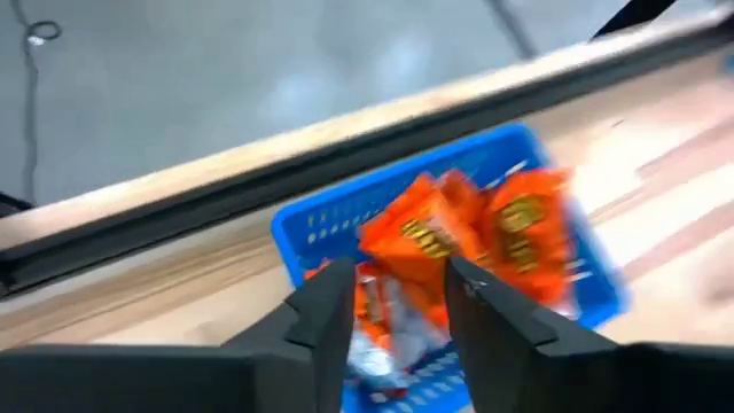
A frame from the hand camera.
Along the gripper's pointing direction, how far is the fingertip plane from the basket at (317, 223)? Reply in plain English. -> Estimated 0.079 m.
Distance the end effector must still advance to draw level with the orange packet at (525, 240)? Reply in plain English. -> 0.082 m.
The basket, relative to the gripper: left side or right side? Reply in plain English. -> Left for the basket.
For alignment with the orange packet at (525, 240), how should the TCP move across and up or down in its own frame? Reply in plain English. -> Shift 0.072 m to the right and 0.026 m down.
